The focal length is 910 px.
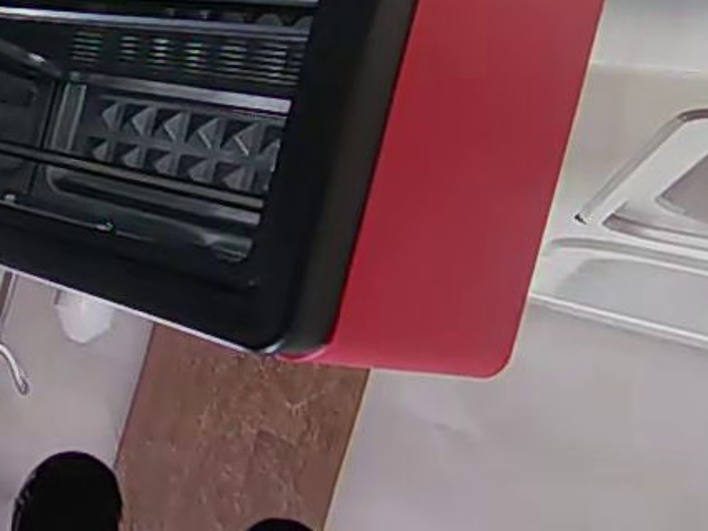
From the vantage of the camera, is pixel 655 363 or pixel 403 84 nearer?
pixel 403 84

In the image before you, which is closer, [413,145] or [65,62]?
[413,145]

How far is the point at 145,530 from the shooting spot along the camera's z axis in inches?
22.64

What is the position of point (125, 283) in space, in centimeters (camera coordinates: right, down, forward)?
(-5.5, 0.5, 21.9)

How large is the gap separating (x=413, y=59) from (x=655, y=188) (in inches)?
11.13

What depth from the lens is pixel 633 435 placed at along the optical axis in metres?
0.492

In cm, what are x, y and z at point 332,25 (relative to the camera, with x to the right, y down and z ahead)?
(-0.5, -5.3, 20.7)

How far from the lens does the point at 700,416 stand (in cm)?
48.3

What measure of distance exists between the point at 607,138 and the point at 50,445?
15.50 inches

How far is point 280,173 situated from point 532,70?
0.403ft

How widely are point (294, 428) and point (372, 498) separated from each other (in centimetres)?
5.6

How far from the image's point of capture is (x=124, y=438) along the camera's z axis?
23.10 inches

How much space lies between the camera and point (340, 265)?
0.215m

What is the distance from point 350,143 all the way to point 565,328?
324mm

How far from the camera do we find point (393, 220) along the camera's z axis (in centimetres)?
23.5

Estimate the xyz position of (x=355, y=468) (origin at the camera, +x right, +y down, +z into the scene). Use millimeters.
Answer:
(-3, 113, 541)

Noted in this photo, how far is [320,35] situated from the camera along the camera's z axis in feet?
0.682

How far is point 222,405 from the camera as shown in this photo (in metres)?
0.564

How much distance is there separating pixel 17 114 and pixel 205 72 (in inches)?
4.15

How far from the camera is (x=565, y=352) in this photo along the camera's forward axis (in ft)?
1.669
